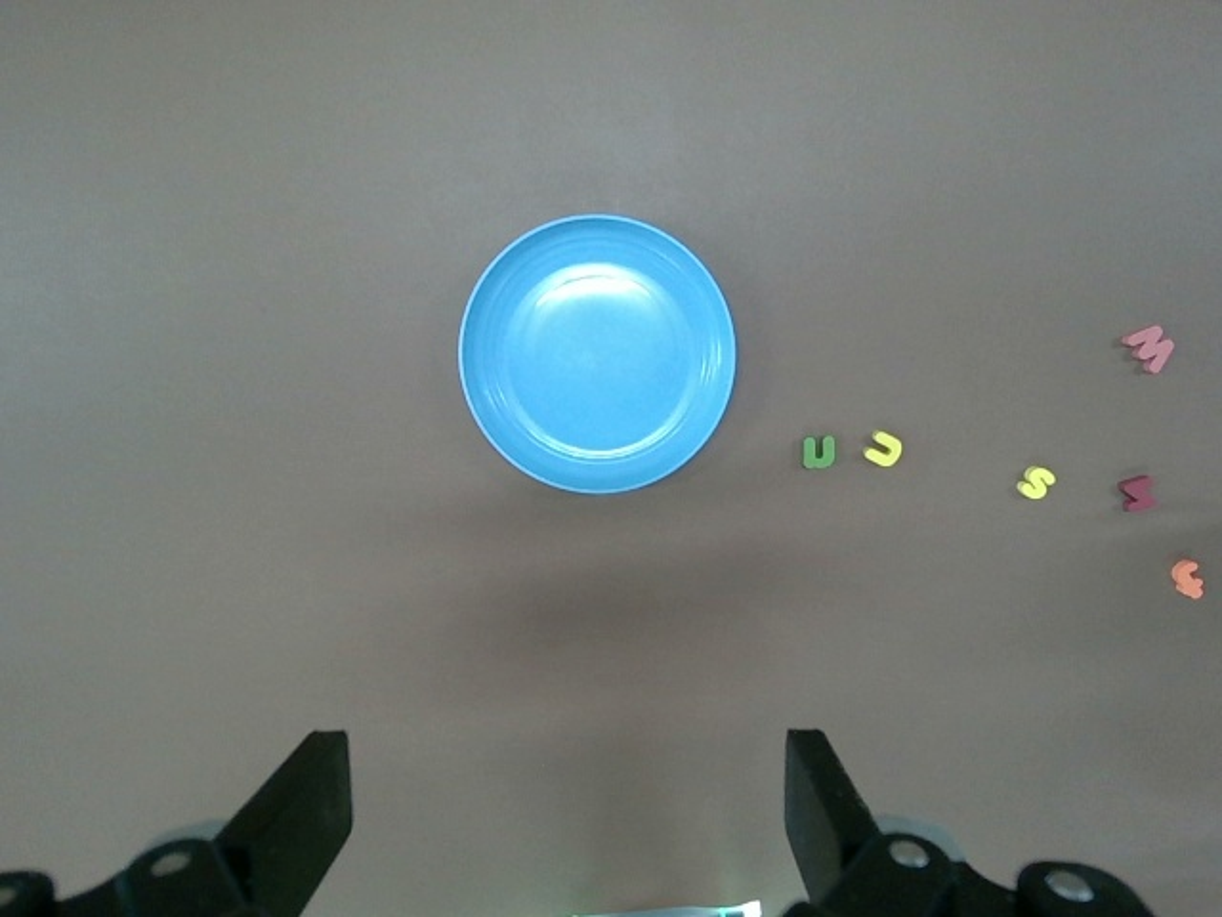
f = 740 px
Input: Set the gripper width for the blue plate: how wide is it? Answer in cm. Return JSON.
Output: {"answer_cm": 19.6}
